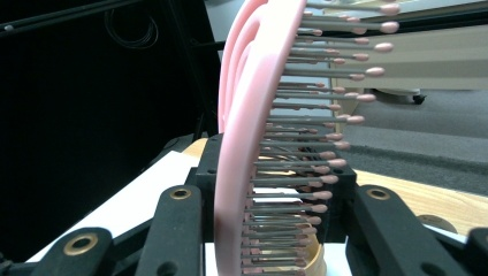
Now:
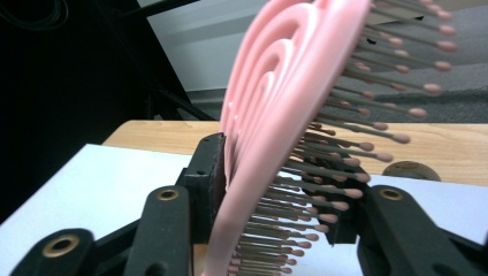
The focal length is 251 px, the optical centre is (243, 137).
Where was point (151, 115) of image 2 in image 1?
[200, 131]
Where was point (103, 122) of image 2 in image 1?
[159, 130]
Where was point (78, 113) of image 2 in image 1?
[143, 118]
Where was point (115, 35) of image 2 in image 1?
[188, 59]
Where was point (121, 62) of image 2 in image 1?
[186, 82]
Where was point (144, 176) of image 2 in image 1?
hidden
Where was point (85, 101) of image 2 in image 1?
[151, 110]
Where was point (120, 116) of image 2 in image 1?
[174, 127]
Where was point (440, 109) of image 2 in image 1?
[480, 180]
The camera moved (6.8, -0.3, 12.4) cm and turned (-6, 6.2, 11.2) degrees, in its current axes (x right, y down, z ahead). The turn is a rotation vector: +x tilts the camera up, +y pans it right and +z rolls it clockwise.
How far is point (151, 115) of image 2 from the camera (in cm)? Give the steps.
In image 1: (200, 131)
Lens distortion: small
Without the rotation = (200, 131) rotated by (6, -6.2, -11.2) degrees = (168, 116)
Disparity in x = 168 - 151 = 17 px
Pixels from centre = 168 - 243 = -75 px
Depth = (focal length * move right - pixels from centre * move ahead) / disparity = (251 * 6.8 - (-75) * 12.4) / 17 = (1706.8 - (-930)) / 17 = 2636.8 / 17 = 155.1 cm
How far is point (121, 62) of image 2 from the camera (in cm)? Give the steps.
In image 1: (186, 82)
Lens distortion: small
Without the rotation = (186, 82) rotated by (6, -6.2, -11.2) degrees = (142, 67)
Disparity in x = 142 - 121 = 21 px
Pixels from centre = 142 - 243 = -101 px
Depth = (focal length * move right - pixels from centre * move ahead) / disparity = (251 * 6.8 - (-101) * 12.4) / 21 = (1706.8 - (-1252.4)) / 21 = 2959.2 / 21 = 140.9 cm
